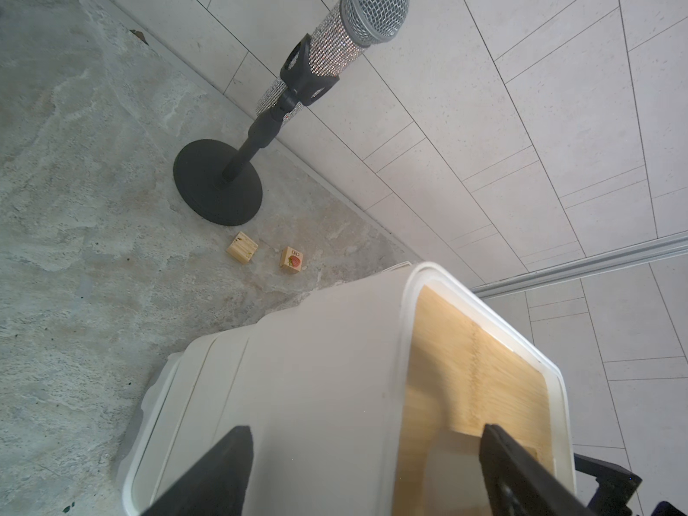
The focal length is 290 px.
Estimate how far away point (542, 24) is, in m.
0.353
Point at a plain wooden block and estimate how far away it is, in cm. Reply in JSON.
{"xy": [241, 250], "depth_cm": 38.4}
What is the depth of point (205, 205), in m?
0.366
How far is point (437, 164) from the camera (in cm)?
54.0
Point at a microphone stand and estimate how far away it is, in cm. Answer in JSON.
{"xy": [215, 174], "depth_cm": 38.3}
